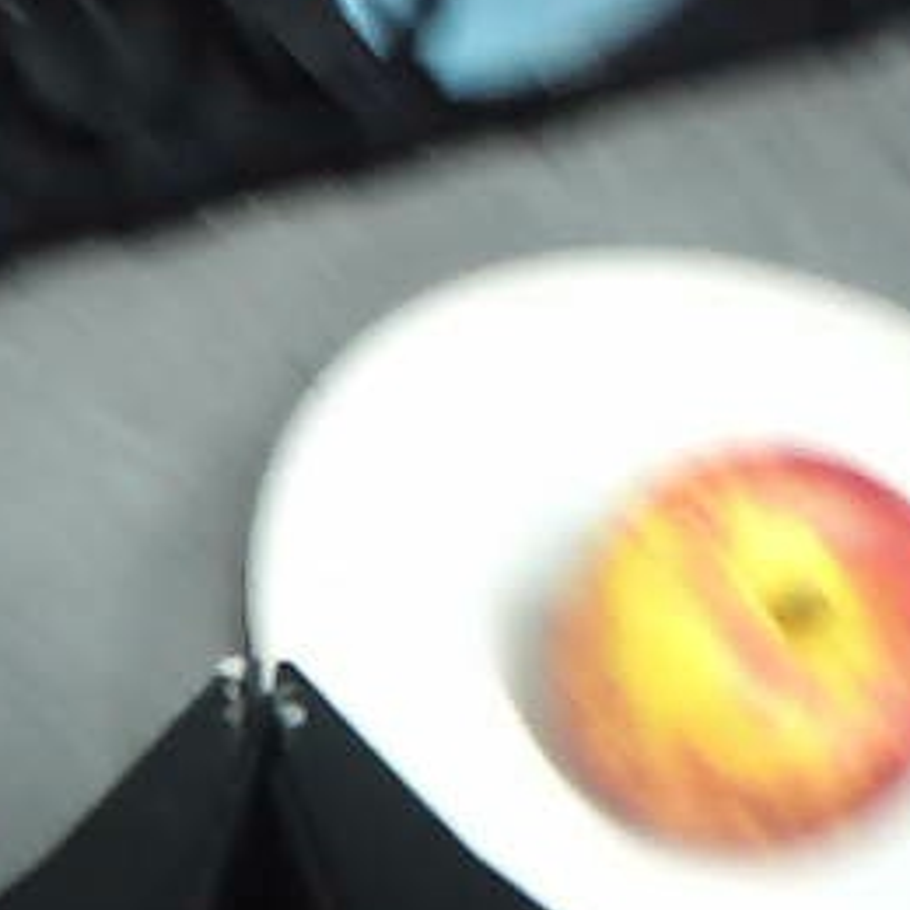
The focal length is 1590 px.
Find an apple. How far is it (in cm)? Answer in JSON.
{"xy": [768, 621], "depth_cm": 27.1}
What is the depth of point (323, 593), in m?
0.326
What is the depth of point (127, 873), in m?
0.094
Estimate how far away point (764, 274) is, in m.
0.426
